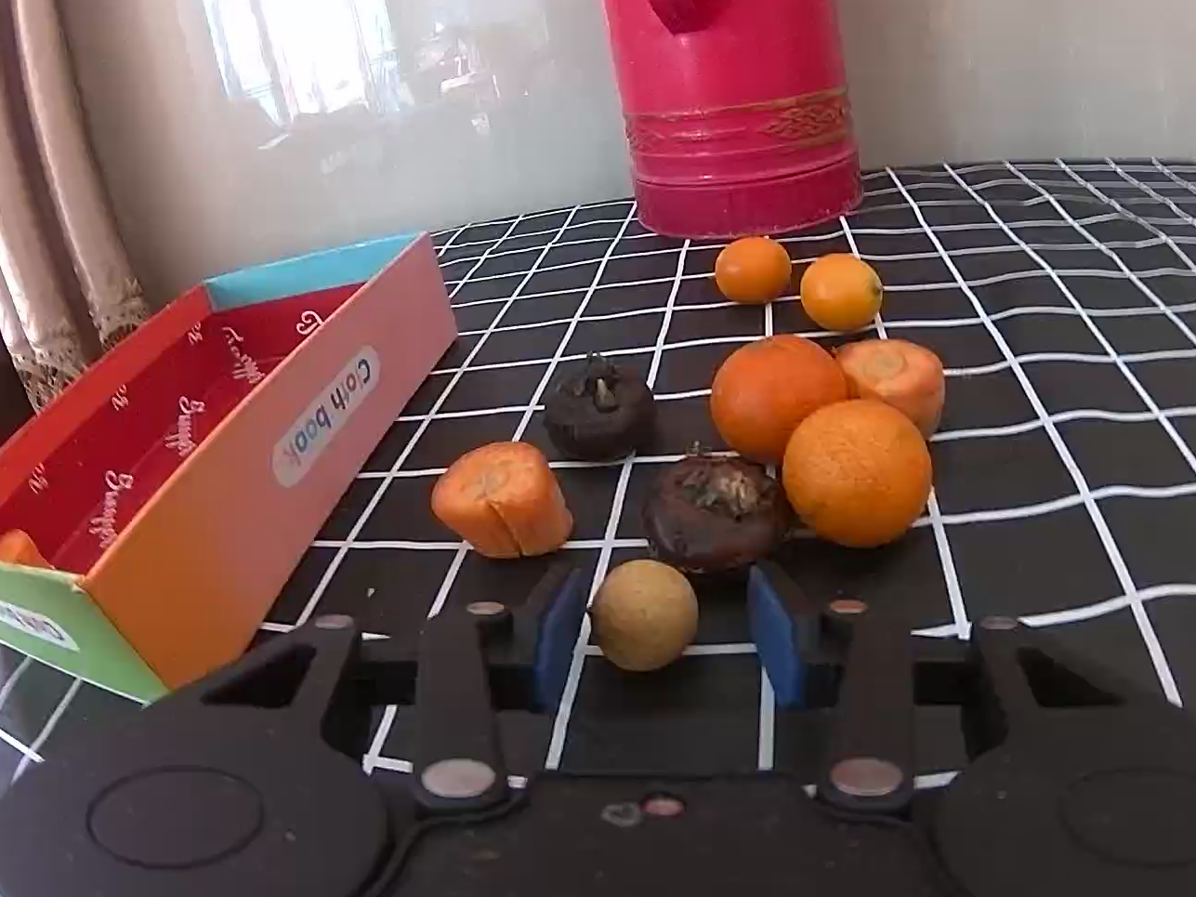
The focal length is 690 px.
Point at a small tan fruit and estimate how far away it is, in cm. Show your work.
Position in the image: (643, 613)
Edges: (632, 560), (657, 668)
Apparent span = √((657 - 632)² + (668 - 560)²) = 111 px
Actual span ≈ 2.5 cm
Depth = focal length × actual span / apparent span = 690 × 2.5 / 111 = 15.5 cm
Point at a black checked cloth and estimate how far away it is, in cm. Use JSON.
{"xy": [1180, 450], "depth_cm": 17.5}
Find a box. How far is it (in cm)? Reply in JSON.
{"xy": [178, 480], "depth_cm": 15.3}
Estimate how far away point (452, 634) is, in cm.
8.4
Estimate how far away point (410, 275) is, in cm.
28.6
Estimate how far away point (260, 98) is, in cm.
50.3
